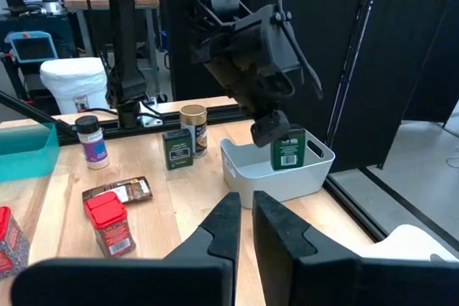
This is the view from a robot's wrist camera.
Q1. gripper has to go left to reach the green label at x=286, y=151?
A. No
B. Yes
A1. A. No

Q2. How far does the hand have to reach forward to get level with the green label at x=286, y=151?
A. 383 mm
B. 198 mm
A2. A. 383 mm

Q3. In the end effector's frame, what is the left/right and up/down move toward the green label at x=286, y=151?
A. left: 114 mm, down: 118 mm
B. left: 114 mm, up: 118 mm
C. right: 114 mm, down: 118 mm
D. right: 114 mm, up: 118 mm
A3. C. right: 114 mm, down: 118 mm

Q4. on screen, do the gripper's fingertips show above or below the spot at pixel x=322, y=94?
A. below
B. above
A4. A. below

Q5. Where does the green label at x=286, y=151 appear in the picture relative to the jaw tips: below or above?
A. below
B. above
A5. B. above

